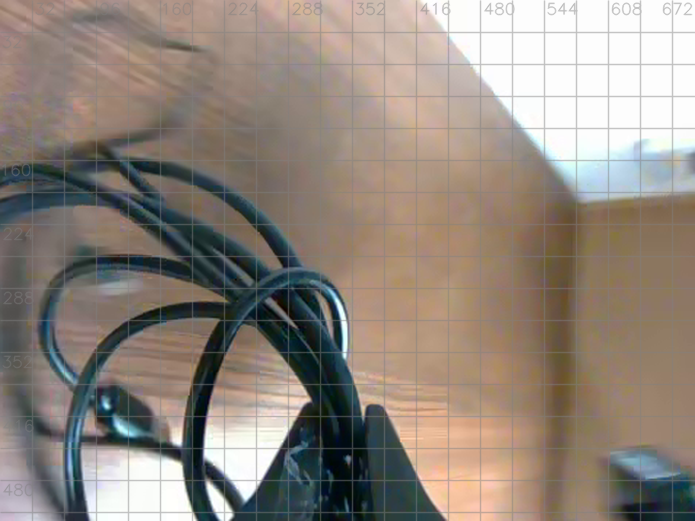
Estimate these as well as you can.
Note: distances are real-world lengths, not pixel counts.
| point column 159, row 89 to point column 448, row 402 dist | 17 inches |
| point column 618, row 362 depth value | 33 inches |
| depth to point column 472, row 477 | 22 inches |
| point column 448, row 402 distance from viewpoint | 21 inches |
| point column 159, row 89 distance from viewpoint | 11 inches |
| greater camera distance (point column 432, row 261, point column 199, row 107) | point column 432, row 261 |
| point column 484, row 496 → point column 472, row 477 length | 2 inches |
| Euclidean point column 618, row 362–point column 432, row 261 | 22 inches |
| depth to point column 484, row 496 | 23 inches |
